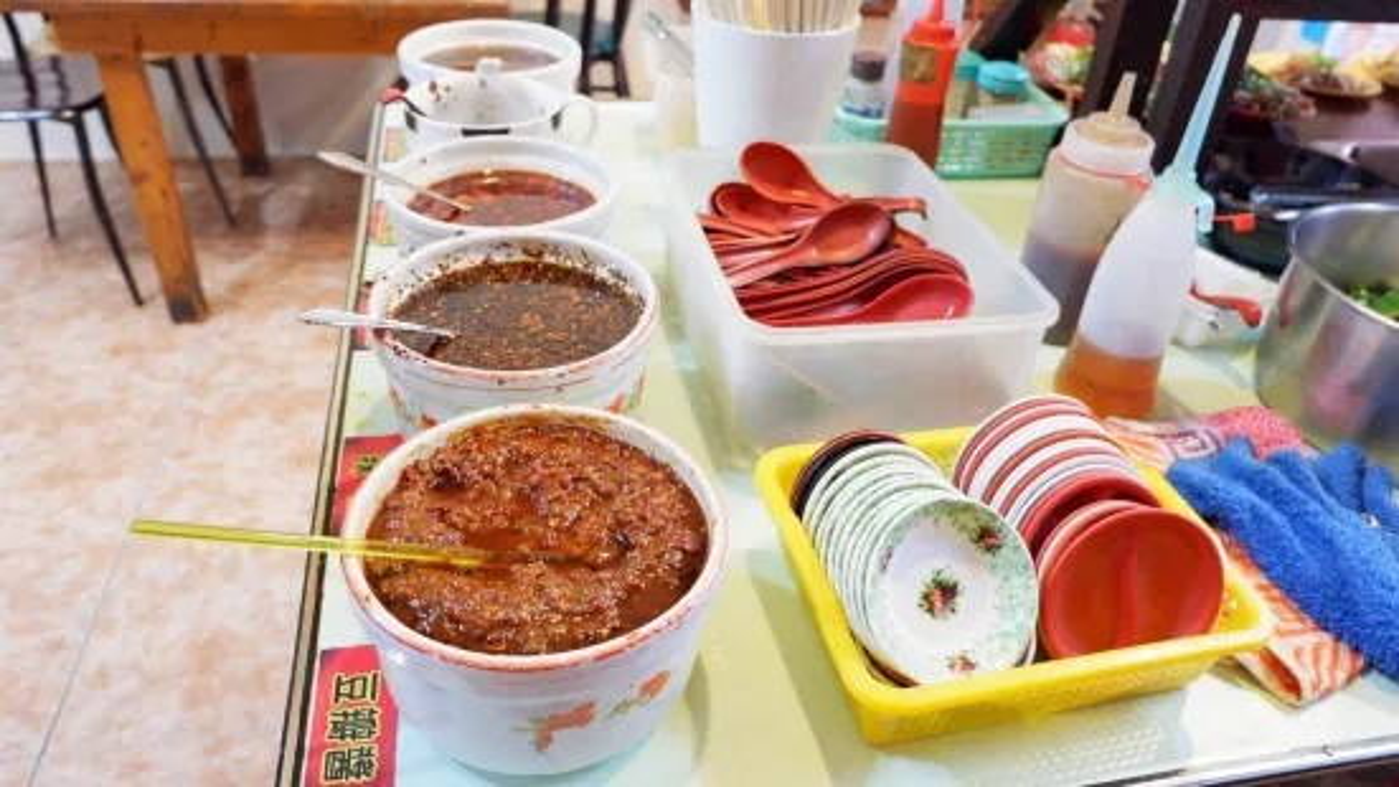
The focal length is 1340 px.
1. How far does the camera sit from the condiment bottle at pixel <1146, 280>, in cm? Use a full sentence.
The condiment bottle at pixel <1146, 280> has a depth from the camera of 90.2 cm.
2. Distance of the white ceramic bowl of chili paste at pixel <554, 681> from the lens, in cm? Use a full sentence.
The camera is separated from the white ceramic bowl of chili paste at pixel <554, 681> by 62.7 cm.
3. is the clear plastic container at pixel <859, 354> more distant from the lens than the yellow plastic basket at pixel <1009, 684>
yes
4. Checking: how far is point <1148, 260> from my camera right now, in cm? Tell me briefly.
Point <1148, 260> appears at a camera distance of 89.7 cm.
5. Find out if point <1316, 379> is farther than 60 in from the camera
no
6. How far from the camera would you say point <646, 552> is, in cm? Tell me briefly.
The distance between the lens and point <646, 552> is 70.0 cm.
